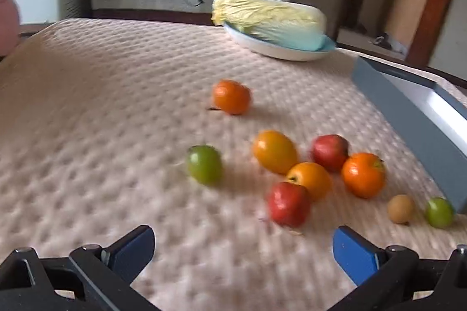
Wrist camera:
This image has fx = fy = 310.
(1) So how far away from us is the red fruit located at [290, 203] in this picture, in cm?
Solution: 20.4 cm
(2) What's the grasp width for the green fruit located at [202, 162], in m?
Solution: 0.027 m
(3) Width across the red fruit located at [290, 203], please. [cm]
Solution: 3.0 cm
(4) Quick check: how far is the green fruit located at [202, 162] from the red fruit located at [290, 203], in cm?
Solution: 7.0 cm
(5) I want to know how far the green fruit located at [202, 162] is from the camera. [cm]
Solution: 22.4 cm
